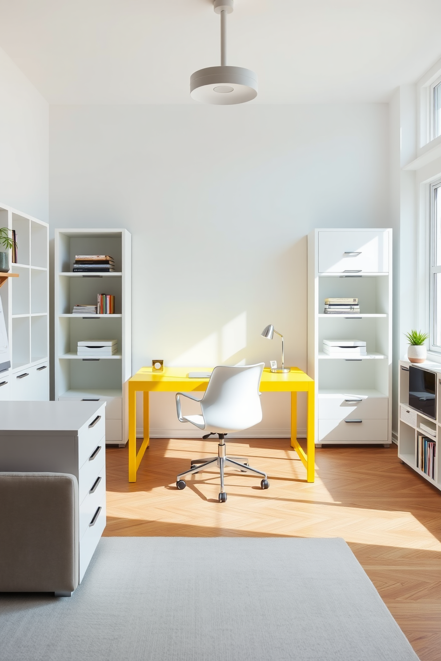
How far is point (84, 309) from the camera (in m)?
4.582
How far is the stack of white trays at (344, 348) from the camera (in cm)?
458.2
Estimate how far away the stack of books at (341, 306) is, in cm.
461.3
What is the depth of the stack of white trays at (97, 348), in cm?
455.1
